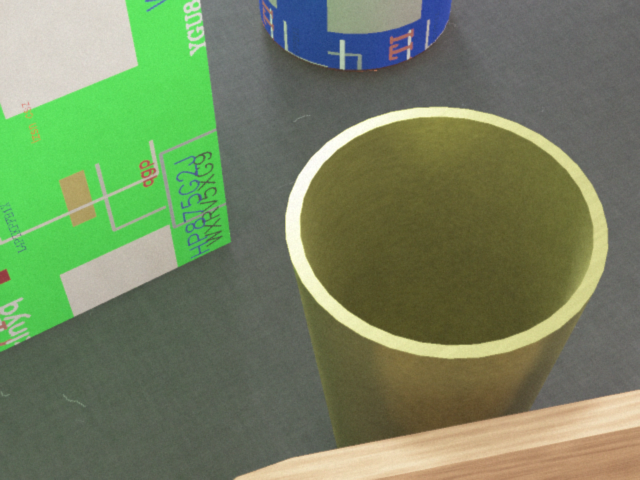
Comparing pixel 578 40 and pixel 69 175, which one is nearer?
pixel 69 175

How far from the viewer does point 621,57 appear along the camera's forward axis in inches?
16.09

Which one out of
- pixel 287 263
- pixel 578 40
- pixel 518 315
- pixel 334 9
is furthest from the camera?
pixel 578 40

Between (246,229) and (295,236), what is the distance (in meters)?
0.126

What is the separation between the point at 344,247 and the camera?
27.4 cm

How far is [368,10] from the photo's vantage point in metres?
0.378

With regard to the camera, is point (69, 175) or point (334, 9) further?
point (334, 9)

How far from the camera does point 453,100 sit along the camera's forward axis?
15.59 inches

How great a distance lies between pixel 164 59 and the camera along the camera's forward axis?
11.19 inches

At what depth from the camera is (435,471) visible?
21.6cm

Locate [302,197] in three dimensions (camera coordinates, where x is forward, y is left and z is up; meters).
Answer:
(0.242, 0.004, 0.009)

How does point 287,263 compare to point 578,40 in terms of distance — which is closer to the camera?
point 287,263

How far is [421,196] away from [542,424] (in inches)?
3.00

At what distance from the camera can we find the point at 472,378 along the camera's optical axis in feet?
0.737

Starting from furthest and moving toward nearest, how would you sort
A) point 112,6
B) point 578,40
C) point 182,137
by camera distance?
1. point 578,40
2. point 182,137
3. point 112,6

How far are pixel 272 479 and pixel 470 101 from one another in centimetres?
21.6

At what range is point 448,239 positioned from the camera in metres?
0.286

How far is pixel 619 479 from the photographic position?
24.0 centimetres

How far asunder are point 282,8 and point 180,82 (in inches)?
4.29

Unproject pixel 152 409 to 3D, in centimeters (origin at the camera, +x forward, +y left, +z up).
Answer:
(31.9, 4.9, -5.0)

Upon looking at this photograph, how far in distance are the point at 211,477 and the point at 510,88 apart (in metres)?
0.184

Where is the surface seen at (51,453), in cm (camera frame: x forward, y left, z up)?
(31.1, 7.7, -6.1)

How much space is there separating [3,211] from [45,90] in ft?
0.131
